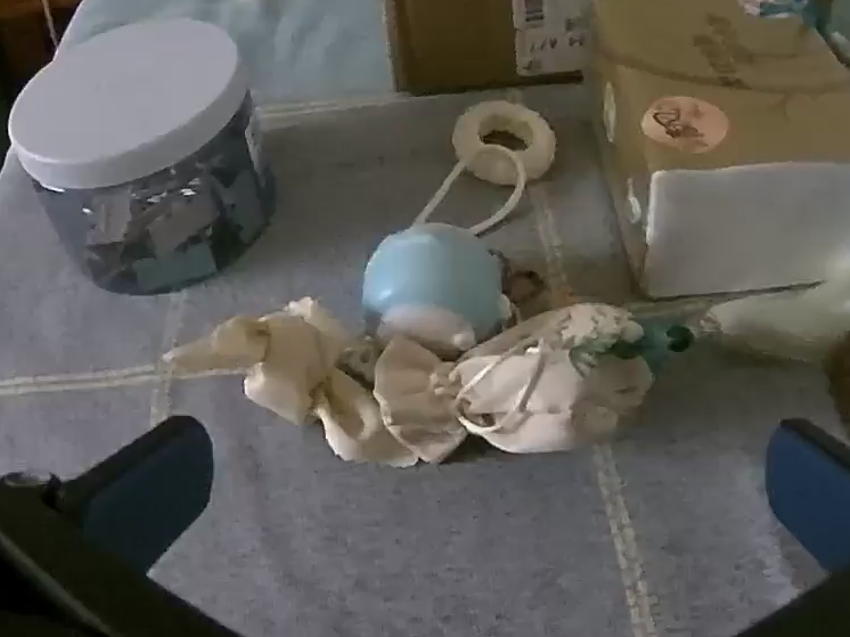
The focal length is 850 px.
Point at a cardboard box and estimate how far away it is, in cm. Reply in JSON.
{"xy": [497, 1], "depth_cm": 36.9}
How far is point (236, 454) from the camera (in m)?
0.26
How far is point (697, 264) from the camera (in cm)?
28.8
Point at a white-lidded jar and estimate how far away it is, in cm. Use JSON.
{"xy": [136, 140], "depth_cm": 27.5}
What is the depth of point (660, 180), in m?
0.26
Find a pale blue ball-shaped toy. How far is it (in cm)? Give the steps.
Pixel: (433, 278)
Opposite edges: (367, 266), (507, 308)
Size in pixels = sqrt((507 - 367)^2 + (308 - 266)^2) = 146 px
Actual size ≈ 4.6 cm
Distance = focal length * actual size / size in pixels = 850 * 4.6 / 146 = 26.8 cm
